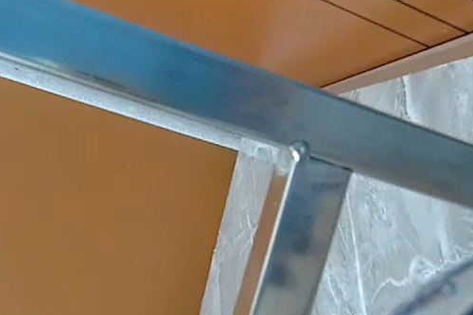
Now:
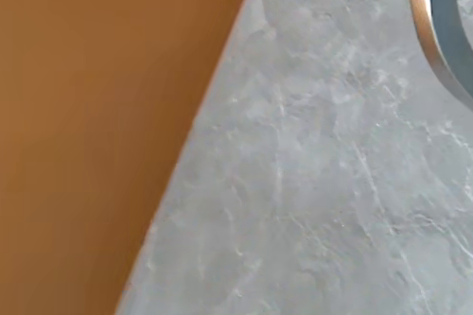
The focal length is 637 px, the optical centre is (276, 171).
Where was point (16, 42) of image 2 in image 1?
out of view
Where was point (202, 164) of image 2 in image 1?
out of view
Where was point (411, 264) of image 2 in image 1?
out of view
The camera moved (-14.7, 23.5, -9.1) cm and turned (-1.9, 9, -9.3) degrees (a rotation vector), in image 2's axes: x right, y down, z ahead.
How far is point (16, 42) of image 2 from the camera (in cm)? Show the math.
Same point in image 1: out of view, so can't triangulate
Estimated depth ≈ 66.3 cm
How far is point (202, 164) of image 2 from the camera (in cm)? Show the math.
Same point in image 1: out of view, so can't triangulate
Estimated depth ≈ 65.2 cm
